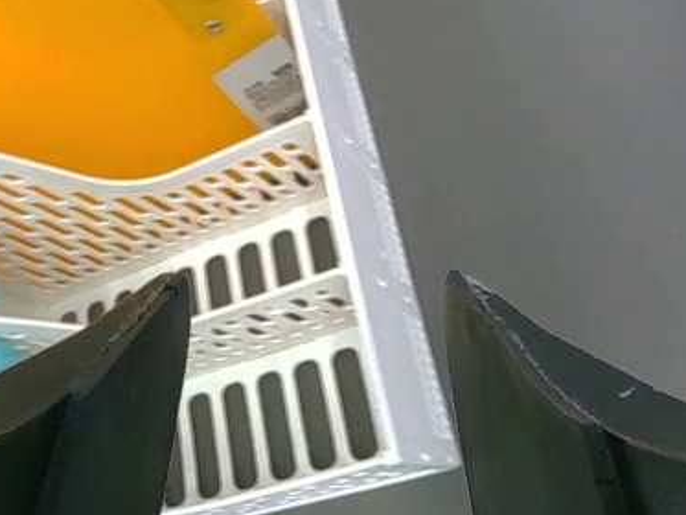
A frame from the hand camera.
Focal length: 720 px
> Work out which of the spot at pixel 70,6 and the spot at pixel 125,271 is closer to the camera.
the spot at pixel 70,6
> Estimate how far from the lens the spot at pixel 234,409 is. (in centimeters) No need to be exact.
~41cm
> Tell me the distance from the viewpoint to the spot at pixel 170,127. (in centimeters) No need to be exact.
~39cm
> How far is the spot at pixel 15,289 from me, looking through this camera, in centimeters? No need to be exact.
~46cm
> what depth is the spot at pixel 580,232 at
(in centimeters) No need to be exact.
~37cm
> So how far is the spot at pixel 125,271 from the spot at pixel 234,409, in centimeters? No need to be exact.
~12cm
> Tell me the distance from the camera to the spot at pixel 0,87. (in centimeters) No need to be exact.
~35cm
